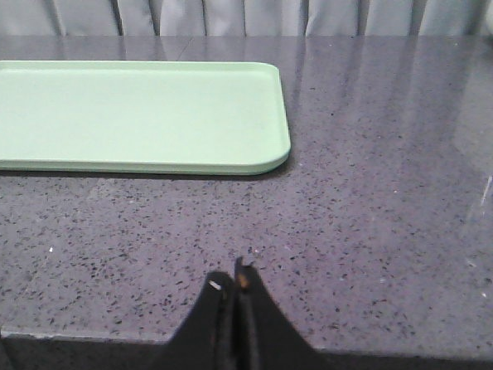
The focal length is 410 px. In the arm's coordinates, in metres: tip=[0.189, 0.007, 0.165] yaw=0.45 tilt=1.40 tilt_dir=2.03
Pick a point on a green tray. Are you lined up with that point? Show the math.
Green tray: at (199, 118)
Spot straight below the gripper: below the image
Gap right in the image ≈ -0.032 m
Gap up in the image ≈ 0.284 m
Image right, in the arm's axes = (cos(yaw), sin(yaw)) = (cos(0.45), sin(0.45)) = (0.900, 0.435)
Image up, in the arm's axes = (-sin(yaw), cos(yaw)) = (-0.435, 0.900)
Move = gap right × image right + gap up × image up = -0.032 × (0.900, 0.435) + 0.284 × (-0.435, 0.900) = (-0.152, 0.242) m
Target = tip + move = (0.189, 0.007) + (-0.152, 0.242) = (0.037, 0.249) m
Length of the move = √((-0.152)² + 0.242²) = 0.286 m
Lined up (within 0.02 m)? 0.286 ≥ 0.02, so no
